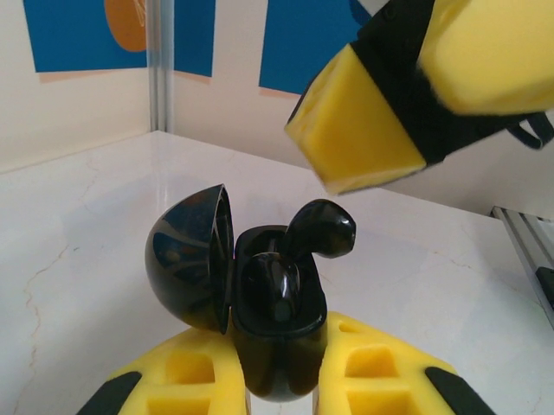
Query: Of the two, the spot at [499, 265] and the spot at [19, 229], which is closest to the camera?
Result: spot at [19, 229]
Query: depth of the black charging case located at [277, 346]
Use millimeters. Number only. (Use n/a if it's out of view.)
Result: 65
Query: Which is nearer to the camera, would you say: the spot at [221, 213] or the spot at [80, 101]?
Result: spot at [221, 213]
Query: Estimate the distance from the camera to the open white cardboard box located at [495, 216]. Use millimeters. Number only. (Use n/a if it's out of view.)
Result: n/a
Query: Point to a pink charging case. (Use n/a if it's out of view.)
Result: n/a
